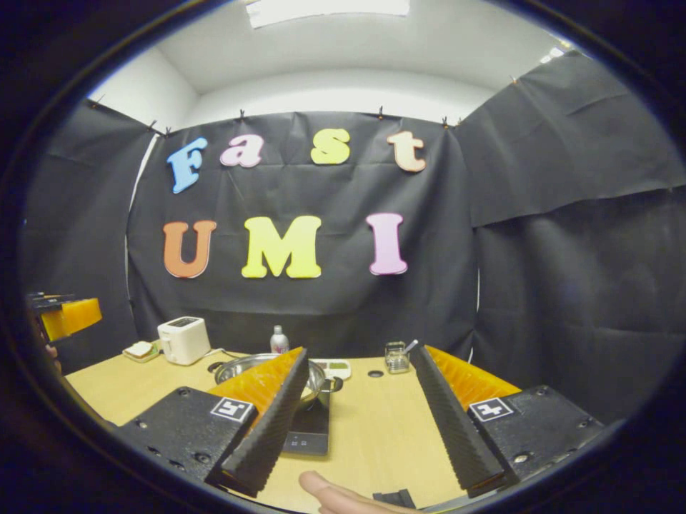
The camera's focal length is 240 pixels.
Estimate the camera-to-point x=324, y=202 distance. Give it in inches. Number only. 41.5
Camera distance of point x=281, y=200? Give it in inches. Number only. 40.9
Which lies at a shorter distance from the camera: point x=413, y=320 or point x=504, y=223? point x=504, y=223
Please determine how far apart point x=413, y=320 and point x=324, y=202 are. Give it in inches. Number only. 29.2
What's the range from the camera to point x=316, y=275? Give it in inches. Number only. 39.4
